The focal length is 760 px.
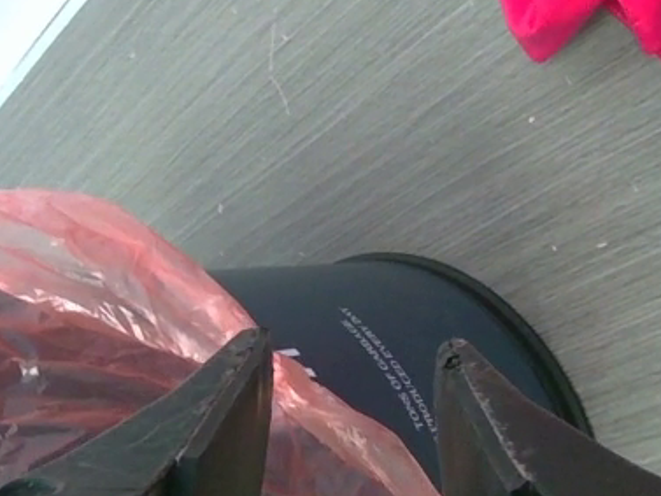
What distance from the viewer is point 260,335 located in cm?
14.9

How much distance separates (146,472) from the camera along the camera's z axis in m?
0.08

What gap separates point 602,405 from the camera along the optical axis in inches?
12.21

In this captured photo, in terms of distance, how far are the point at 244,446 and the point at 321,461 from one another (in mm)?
50

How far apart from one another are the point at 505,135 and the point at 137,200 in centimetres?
29.2

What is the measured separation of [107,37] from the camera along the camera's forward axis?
56.4cm

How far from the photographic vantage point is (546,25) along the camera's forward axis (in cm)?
28.4

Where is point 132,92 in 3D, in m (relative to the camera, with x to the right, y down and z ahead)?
(-0.138, -0.110, 0.543)

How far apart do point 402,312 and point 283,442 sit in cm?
14.4

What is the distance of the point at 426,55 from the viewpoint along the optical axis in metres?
0.37

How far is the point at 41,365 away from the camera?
0.526 ft

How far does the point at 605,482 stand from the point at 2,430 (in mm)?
119

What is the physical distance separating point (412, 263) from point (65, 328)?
8.90 inches

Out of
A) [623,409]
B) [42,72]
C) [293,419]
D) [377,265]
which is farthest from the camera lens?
[42,72]

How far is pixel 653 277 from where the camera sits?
0.30 meters

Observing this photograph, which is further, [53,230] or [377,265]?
[377,265]

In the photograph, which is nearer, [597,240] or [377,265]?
[597,240]

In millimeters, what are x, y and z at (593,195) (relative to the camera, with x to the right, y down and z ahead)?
(111, -22, 313)

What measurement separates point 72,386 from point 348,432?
59mm

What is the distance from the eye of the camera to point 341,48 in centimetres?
40.9

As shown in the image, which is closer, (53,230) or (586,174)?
(53,230)

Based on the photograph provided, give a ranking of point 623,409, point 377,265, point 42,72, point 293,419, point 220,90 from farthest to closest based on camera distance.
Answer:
1. point 42,72
2. point 220,90
3. point 377,265
4. point 623,409
5. point 293,419

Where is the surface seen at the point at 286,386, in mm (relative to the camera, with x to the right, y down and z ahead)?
(-9, 29, 158)
